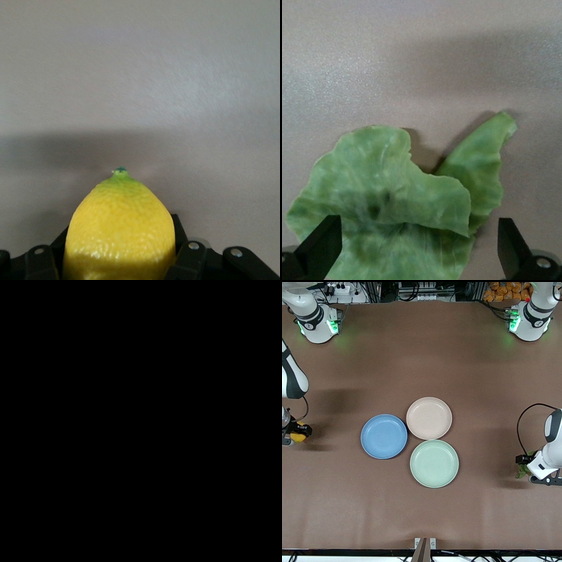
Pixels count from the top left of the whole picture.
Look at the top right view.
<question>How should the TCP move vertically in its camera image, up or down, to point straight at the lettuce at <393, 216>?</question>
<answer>up</answer>
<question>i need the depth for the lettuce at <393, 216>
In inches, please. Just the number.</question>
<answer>5.9</answer>
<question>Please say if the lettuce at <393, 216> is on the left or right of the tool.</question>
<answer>left</answer>
